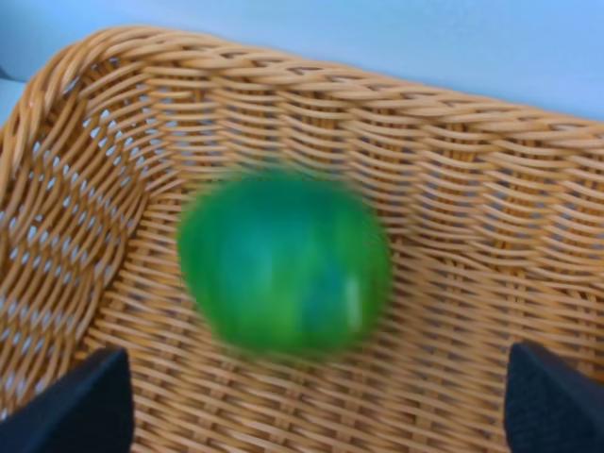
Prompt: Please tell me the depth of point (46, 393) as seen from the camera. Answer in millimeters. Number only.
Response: 97

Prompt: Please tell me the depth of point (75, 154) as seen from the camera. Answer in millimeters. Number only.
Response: 203

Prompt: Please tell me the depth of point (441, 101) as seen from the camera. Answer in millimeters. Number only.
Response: 187

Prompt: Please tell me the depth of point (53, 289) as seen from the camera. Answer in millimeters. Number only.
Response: 203

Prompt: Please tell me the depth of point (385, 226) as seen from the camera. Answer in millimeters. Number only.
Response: 229

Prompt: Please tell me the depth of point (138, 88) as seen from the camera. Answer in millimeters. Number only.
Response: 210

